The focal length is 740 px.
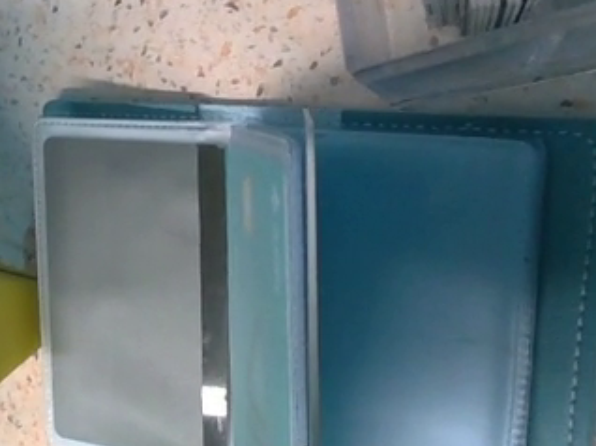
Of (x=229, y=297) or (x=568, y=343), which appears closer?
(x=568, y=343)

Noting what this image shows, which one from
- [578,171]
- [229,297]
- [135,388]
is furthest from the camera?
[135,388]

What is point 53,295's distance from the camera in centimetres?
21.2

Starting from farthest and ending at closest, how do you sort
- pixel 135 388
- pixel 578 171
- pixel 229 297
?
pixel 135 388 → pixel 229 297 → pixel 578 171

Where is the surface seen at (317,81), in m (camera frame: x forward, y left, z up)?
(0.169, -0.005, 0.033)

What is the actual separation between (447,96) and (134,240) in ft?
0.295

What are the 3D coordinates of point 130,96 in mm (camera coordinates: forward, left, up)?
(203, 46, 35)

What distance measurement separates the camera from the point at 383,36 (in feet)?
0.519

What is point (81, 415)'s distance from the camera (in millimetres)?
215

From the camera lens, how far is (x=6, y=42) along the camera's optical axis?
0.751ft

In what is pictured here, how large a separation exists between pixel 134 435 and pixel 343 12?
0.128 metres

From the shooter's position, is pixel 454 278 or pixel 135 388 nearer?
pixel 454 278

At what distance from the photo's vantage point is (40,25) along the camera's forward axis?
0.219 metres

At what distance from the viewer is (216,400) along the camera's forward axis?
0.618 feet

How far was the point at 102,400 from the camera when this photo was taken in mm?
210

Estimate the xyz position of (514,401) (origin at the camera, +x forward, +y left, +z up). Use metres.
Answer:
(0.144, -0.043, -0.035)

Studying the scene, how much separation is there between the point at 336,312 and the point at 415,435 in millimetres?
31

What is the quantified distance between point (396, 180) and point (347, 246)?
1.8 cm

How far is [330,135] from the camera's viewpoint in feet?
0.515

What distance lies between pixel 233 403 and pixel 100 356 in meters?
0.045

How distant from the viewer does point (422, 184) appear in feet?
0.486

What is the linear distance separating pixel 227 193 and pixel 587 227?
8.2cm

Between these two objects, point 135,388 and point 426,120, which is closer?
point 426,120
